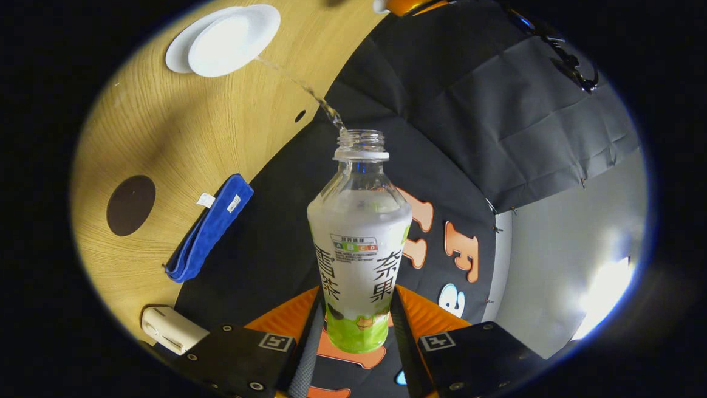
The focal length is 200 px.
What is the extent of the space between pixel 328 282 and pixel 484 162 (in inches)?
42.78

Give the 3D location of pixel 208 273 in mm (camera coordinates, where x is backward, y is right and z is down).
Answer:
(-376, -391, 224)

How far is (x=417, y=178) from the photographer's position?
30.29 inches

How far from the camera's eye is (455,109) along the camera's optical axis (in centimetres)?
69.5

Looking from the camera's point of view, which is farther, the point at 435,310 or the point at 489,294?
the point at 489,294

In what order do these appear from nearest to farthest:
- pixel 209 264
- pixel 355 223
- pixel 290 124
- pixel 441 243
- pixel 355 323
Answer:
1. pixel 355 223
2. pixel 355 323
3. pixel 209 264
4. pixel 290 124
5. pixel 441 243

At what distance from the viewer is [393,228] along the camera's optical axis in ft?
0.280

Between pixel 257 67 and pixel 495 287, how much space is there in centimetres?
158.0

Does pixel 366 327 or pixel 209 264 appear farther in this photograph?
pixel 209 264

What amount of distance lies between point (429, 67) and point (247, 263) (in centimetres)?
100.7

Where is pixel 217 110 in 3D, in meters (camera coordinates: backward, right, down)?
(-0.206, -0.201, -0.148)

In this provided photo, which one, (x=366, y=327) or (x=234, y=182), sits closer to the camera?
(x=366, y=327)

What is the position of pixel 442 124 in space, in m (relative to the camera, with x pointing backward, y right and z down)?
(-0.789, 0.417, -0.398)

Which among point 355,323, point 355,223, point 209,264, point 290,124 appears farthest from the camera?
point 290,124

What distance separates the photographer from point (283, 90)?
34.3cm

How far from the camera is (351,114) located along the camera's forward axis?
2.390 ft

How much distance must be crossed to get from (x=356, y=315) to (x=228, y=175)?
1.449 feet

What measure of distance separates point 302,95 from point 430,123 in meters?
0.622

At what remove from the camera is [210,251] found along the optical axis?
1.335 ft

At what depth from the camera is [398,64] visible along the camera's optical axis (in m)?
0.614

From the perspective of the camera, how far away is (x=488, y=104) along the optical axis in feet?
1.950

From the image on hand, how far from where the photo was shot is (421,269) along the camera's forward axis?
0.635 m

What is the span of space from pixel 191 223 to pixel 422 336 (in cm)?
47.5
